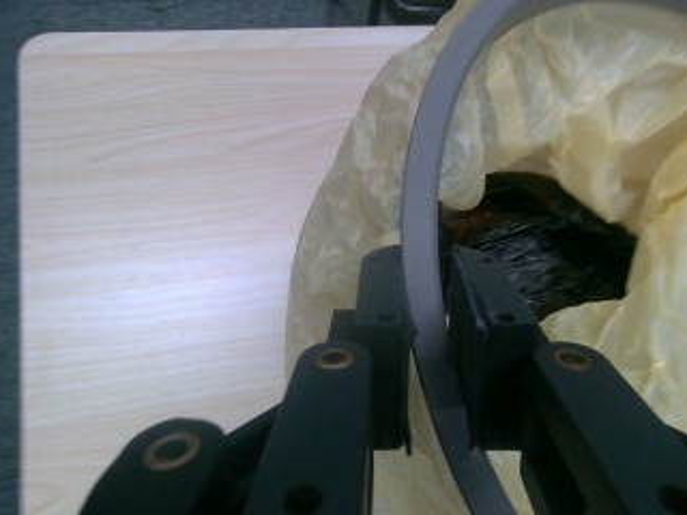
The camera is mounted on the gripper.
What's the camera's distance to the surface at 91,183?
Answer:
The surface at 91,183 sits about 37.2 cm away.
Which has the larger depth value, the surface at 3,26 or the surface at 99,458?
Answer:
The surface at 3,26, by depth.
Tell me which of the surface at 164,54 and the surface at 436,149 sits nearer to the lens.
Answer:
That would be the surface at 436,149.
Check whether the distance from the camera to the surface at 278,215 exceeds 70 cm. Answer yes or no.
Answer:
No
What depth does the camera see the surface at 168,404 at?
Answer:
That's 34.3 cm.
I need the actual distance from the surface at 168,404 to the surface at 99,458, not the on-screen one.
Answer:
It's about 5.4 cm.
